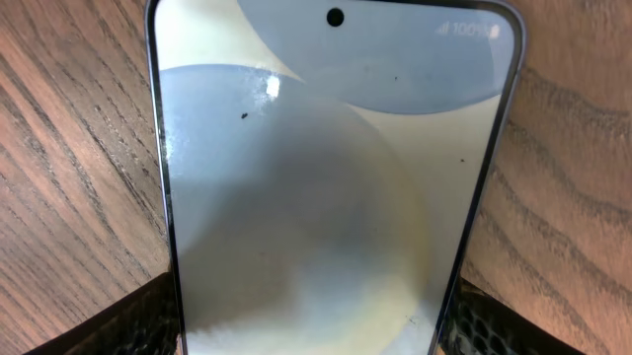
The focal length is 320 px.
Is the surface at column 417, row 213 more distant from the camera than 4 cm?
(A) Yes
(B) No
Answer: (A) Yes
How far into the scene is the surface at column 169, row 236, counting from the camera?
(A) 8.1 cm
(B) 17.3 cm
Answer: (A) 8.1 cm
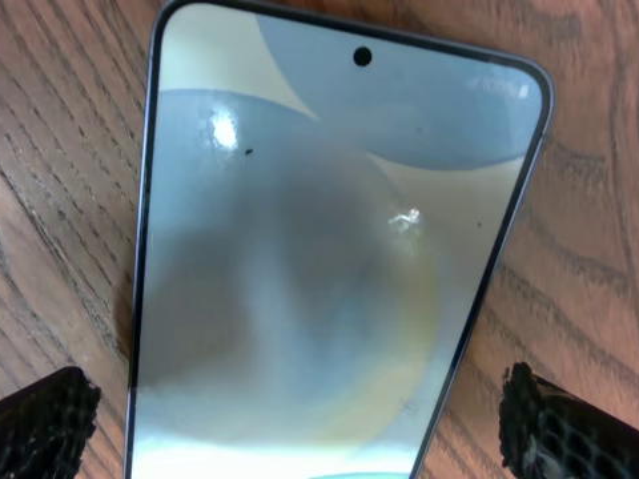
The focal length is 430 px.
Is the surface at column 79, row 188 more distant from the camera than 20 cm?
(A) Yes
(B) No
Answer: (B) No
How far into the scene is the surface at column 270, row 117, counting from the camera?
(A) 8.3 cm
(B) 16.0 cm
Answer: (A) 8.3 cm
